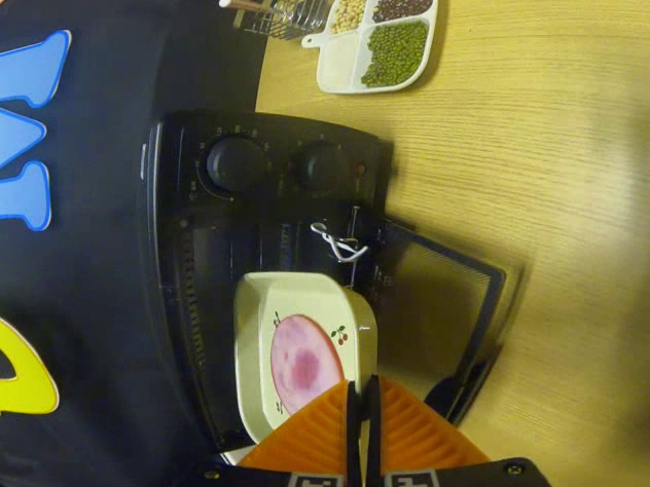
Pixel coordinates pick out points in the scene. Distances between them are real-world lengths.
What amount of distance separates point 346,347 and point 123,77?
509 millimetres

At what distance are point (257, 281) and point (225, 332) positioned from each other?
58mm

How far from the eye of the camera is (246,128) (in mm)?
186

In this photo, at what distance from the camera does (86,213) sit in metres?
0.41

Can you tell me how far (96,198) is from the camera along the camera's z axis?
409mm

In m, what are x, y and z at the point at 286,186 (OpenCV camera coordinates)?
(-0.026, -0.044, 0.218)

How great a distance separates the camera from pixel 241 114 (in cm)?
18.2

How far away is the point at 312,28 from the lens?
30.4cm

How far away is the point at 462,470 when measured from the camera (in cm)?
5.9

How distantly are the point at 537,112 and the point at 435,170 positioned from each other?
0.322 ft

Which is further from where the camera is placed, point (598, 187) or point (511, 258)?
point (511, 258)

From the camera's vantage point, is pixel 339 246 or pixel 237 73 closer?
pixel 339 246

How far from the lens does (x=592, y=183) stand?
0.15 meters

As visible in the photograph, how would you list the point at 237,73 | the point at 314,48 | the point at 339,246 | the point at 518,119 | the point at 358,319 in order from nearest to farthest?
the point at 358,319 → the point at 518,119 → the point at 339,246 → the point at 314,48 → the point at 237,73

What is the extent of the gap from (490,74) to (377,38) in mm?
119

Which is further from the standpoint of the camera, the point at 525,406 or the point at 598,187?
the point at 525,406

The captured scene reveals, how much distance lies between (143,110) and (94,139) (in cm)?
9.0

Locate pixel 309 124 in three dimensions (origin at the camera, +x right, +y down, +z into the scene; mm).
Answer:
(-12, -92, 211)

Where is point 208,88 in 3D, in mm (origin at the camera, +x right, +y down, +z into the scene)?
(-190, -275, 443)

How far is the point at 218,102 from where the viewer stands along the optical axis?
461mm

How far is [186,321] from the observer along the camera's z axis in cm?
20.9

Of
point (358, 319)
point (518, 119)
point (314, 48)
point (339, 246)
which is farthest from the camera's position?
point (314, 48)

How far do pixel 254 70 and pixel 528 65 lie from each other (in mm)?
443
